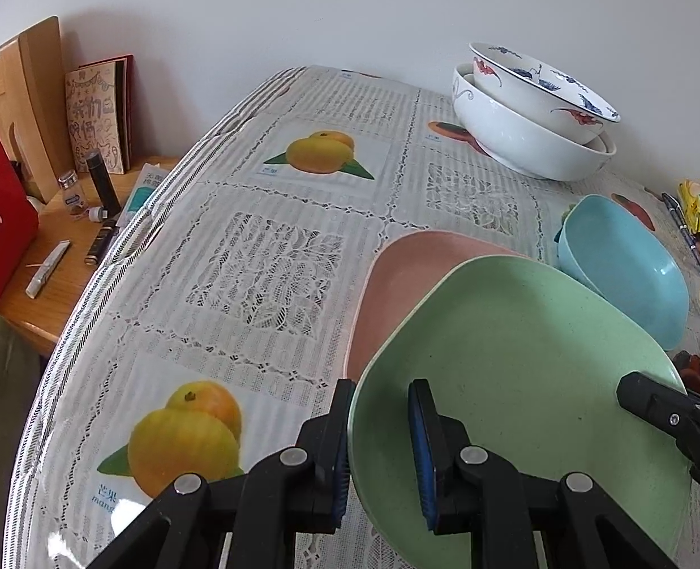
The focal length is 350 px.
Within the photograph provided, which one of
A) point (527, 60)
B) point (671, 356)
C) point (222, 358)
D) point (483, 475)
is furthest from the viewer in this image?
point (527, 60)

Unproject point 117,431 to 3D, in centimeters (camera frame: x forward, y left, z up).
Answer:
(13.2, 11.6, -6.9)

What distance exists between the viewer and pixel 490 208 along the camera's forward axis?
0.265 meters

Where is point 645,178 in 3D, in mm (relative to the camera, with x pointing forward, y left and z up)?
(408, -489, 191)

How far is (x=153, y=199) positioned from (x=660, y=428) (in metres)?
0.337

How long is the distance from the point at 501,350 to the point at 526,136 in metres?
0.213

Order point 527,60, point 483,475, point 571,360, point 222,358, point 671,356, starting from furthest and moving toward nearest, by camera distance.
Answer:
point 527,60, point 671,356, point 222,358, point 571,360, point 483,475

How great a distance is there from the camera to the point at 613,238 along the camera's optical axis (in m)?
0.263

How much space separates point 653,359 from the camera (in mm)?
118

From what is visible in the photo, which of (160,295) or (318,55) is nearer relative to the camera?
(160,295)

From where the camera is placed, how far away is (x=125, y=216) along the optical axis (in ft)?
1.254

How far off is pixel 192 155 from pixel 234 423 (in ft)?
0.737

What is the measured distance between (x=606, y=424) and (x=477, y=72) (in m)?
0.326

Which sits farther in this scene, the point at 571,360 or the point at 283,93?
the point at 283,93

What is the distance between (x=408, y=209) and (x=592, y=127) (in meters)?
0.206

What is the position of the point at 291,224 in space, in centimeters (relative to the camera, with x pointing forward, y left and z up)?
(22.5, 3.9, 3.9)

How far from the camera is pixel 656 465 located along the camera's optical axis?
95mm

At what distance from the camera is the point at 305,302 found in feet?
0.627

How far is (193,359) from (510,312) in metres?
0.157

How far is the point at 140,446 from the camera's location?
5.15 inches

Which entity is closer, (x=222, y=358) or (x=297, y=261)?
(x=222, y=358)

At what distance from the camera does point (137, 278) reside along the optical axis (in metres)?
0.186

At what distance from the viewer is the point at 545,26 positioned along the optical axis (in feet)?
1.009
